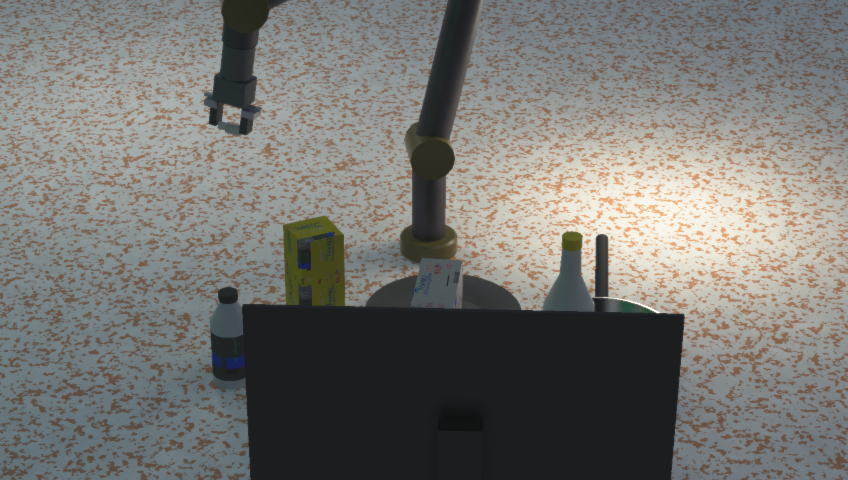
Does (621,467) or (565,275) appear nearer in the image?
(621,467)

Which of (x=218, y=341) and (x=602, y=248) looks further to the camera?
(x=602, y=248)

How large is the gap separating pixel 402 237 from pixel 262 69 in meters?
0.886

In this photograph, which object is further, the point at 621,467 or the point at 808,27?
the point at 808,27

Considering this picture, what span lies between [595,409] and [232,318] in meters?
0.736

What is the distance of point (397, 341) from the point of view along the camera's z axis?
2.194 m

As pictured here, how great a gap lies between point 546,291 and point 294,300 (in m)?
0.459

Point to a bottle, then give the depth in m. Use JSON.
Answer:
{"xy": [227, 341], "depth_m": 2.771}

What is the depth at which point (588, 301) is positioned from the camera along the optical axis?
2.657m

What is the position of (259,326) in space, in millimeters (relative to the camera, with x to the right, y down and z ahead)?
(-199, 104, 2191)

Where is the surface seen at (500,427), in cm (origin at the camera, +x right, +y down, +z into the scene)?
(9.5, 23.2, 224.8)

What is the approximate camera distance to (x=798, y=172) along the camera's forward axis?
3495 mm

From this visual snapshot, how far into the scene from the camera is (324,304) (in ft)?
9.437

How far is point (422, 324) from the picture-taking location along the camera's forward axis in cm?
218.2

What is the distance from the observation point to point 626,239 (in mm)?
3251

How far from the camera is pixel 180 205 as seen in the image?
11.021 ft

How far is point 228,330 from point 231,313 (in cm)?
2.6

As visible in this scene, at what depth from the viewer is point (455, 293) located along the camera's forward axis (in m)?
2.658
